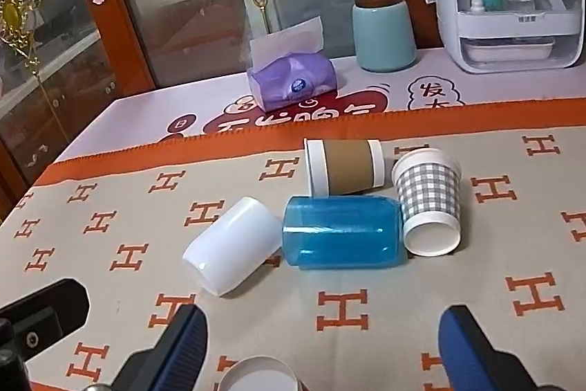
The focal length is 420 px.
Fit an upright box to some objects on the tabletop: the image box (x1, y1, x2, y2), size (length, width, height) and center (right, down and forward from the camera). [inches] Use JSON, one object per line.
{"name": "blue plastic cup", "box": [283, 196, 406, 269], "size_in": [4.2, 1.7, 2.3], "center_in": [1.9, 1.6, 15.3]}
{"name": "white plastic cup", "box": [182, 197, 282, 296], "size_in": [3.7, 1.9, 2.2], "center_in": [-2.1, 2.4, 16.0]}
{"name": "checkered paper cup", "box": [393, 148, 461, 257], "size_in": [2.9, 2.4, 2.6], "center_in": [5.1, 0.5, 15.3]}

